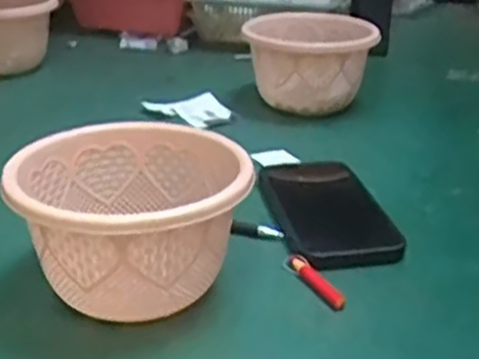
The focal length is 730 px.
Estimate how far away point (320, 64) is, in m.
0.80
